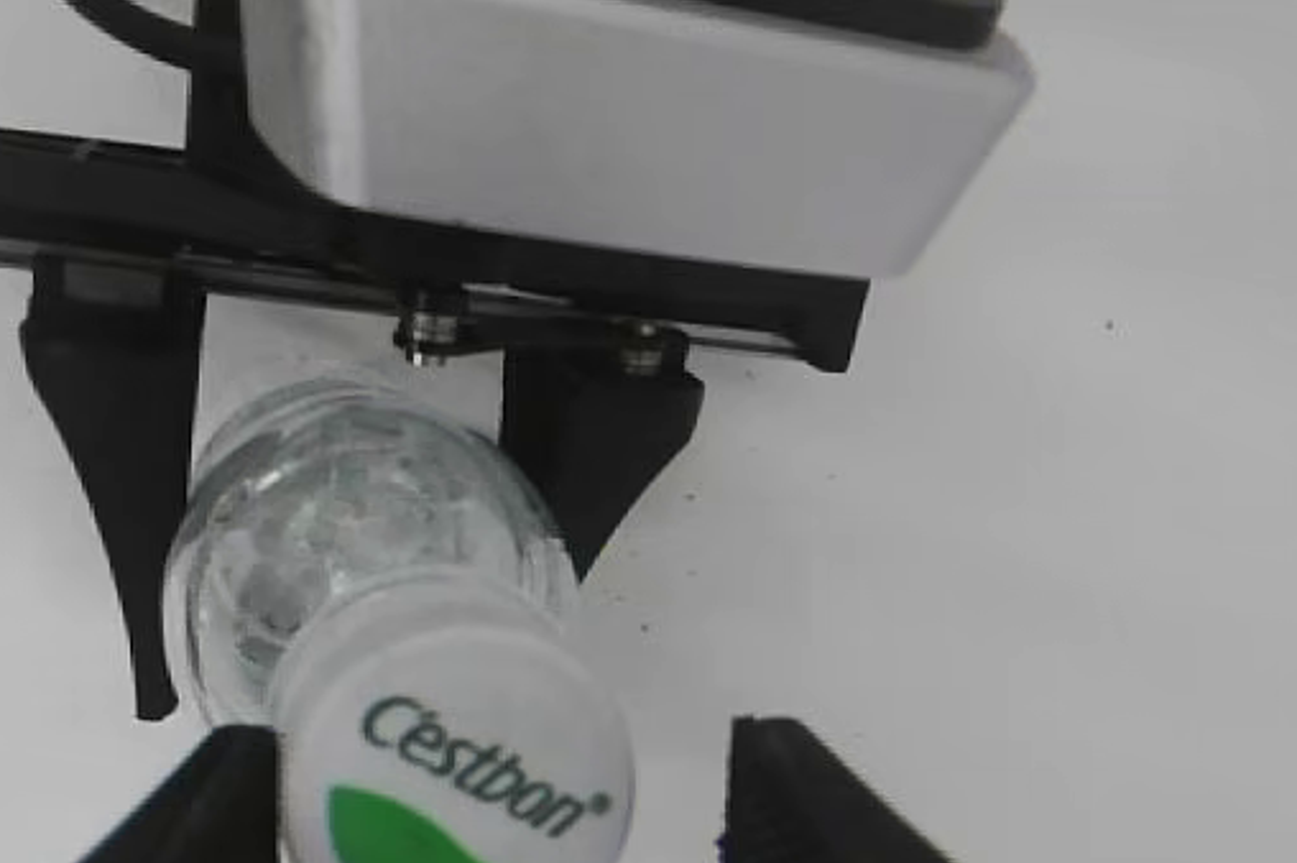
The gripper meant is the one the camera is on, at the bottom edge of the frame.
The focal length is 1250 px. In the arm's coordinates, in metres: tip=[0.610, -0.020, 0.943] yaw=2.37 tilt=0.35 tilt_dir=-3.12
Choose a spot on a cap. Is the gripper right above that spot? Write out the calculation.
Cap: pixel (460, 797)
Spot straight below the gripper: (512, 820)
Gap right in the image: about -0.010 m
Gap up in the image: about 0.011 m
Image right, in the arm's axes = (cos(yaw), sin(yaw)) = (cos(2.37), sin(2.37)) = (-0.717, 0.697)
Image up, in the arm's axes = (-sin(yaw), cos(yaw)) = (-0.697, -0.717)
Move = gap right * image right + gap up * image up = -0.010 * (-0.717, 0.697) + 0.011 * (-0.697, -0.717) = (0.000, -0.015) m
New position = tip + move = (0.610, -0.020) + (0.000, -0.015) = (0.610, -0.035) m
Length of the move = sqrt(0.000^2 + (-0.015)^2) = 0.015 m
Lined up (within 0.02 m)? 0.015 < 0.02, so yes
